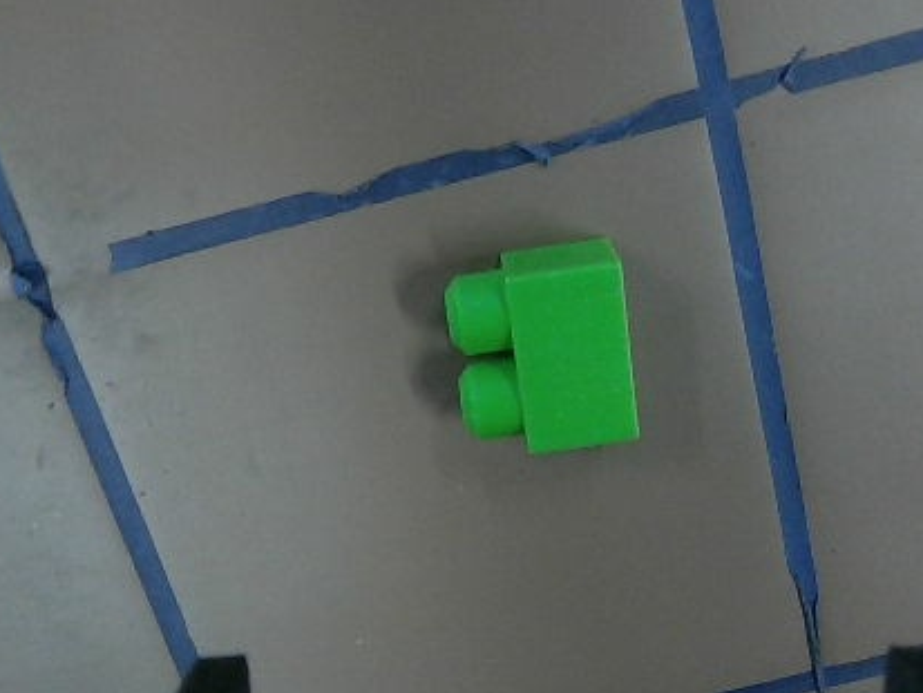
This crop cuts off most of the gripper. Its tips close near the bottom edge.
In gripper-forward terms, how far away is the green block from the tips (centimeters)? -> Along where the gripper points, the separation between its tips and the green block is 17.5 cm.
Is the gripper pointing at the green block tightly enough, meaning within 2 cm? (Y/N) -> N
